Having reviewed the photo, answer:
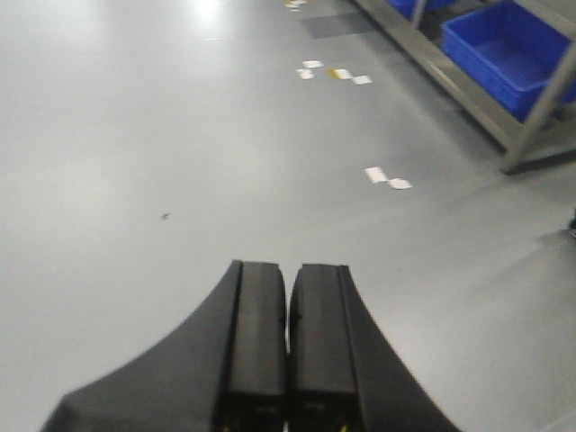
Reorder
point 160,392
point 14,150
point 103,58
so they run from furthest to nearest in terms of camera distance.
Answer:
point 103,58
point 14,150
point 160,392

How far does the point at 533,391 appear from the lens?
1088 millimetres

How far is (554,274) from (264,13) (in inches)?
66.04

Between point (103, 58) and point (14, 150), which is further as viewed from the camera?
point (103, 58)

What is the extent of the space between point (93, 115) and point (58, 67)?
0.348 meters

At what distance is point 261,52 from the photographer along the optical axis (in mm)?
1983

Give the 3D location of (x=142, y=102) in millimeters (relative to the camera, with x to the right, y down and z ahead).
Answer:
(-505, -352, 1668)

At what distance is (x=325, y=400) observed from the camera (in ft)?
0.275

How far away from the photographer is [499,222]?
1419mm

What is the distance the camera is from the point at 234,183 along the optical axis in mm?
1441

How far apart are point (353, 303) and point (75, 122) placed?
1652 mm

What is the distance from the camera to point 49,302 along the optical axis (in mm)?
1125

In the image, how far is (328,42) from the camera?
2.096m

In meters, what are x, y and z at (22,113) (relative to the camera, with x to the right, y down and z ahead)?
(-0.903, -0.292, 1.584)

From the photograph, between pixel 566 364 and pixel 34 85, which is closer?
pixel 566 364

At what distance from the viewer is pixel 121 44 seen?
1.908 m

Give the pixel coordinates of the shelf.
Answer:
[530, 126]

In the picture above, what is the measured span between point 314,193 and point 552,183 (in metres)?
0.837
